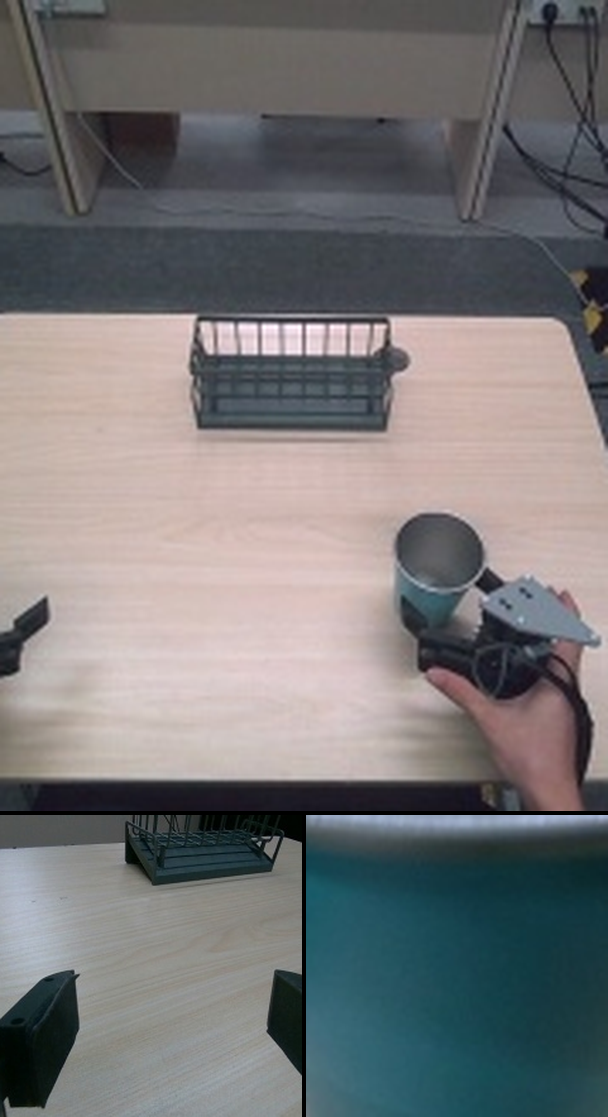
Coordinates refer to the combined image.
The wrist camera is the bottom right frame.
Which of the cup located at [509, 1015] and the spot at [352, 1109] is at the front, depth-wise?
the cup located at [509, 1015]
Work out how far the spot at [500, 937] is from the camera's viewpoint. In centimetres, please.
5 centimetres
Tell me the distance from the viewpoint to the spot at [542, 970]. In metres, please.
0.06 metres
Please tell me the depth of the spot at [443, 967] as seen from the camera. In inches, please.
2 inches
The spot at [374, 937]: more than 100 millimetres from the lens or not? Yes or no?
no
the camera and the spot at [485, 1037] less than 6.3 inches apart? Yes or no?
yes
